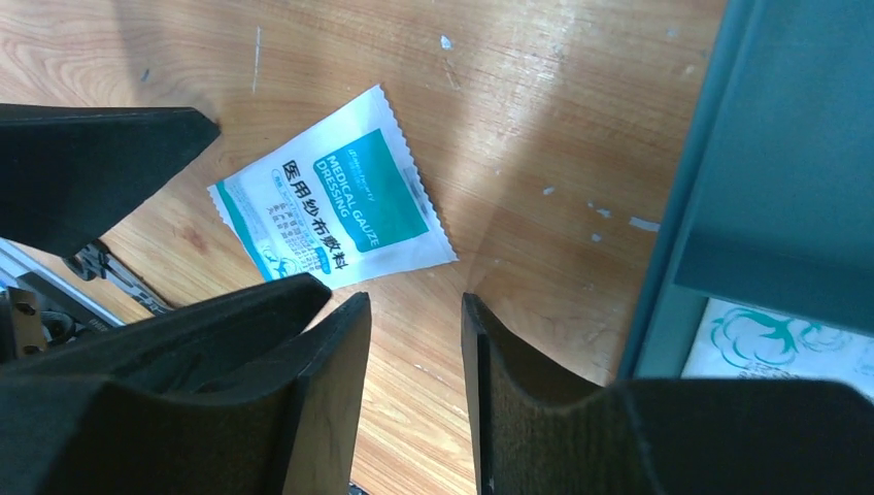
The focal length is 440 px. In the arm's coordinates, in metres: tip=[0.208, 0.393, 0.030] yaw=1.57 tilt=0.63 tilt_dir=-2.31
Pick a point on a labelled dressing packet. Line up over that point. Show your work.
Labelled dressing packet: at (326, 210)
Spot straight below the gripper: (429, 289)
Offset right in the image ≈ -0.040 m
Offset up in the image ≈ 0.023 m
Image right, in the arm's axes = (cos(yaw), sin(yaw)) = (cos(1.57), sin(1.57)) = (0.001, 1.000)
Image up, in the arm's axes = (-sin(yaw), cos(yaw)) = (-1.000, 0.001)
Move = offset right × image right + offset up × image up = -0.040 × (0.001, 1.000) + 0.023 × (-1.000, 0.001) = (-0.023, -0.040) m
New position = tip + move = (0.208, 0.393) + (-0.023, -0.040) = (0.185, 0.353) m
Length of the move = √((-0.023)² + (-0.040)²) = 0.046 m
Already lined up (within 0.02 m)? 0.046 ≥ 0.02, so no
